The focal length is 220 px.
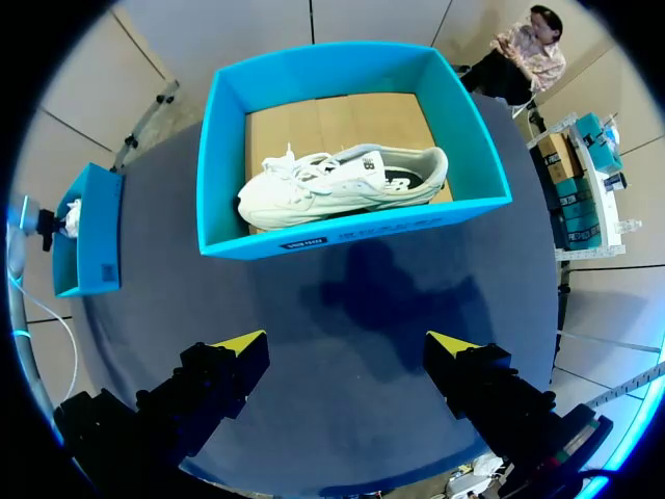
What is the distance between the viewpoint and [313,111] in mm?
346

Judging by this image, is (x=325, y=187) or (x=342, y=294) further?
(x=342, y=294)

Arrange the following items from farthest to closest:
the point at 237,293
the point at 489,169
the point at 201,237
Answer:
1. the point at 237,293
2. the point at 489,169
3. the point at 201,237

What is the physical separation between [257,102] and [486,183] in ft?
1.371

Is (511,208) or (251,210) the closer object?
(251,210)

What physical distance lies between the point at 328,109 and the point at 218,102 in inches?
8.12

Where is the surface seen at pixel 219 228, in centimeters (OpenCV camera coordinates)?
(-15.4, -3.3, 23.2)

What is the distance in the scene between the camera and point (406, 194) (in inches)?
9.94

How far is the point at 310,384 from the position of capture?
1.064ft

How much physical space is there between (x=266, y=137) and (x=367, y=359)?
427 mm

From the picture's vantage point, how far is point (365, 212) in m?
0.283

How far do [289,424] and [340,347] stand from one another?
20.3cm

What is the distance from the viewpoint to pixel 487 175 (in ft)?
0.790

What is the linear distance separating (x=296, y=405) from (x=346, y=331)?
0.177m

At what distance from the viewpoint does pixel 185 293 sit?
322 millimetres

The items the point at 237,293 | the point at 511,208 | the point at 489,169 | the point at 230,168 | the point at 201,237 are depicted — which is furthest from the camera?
the point at 511,208

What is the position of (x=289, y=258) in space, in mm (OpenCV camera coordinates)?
(-90, 4, 335)

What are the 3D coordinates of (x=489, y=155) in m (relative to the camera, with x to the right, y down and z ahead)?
(0.192, -0.134, 0.224)

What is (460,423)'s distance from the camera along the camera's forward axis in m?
0.328

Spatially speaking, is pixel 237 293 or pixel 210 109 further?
pixel 237 293

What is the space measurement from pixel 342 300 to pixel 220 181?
0.820ft

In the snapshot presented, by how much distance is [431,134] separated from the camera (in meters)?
0.355

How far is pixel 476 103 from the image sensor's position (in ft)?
1.236
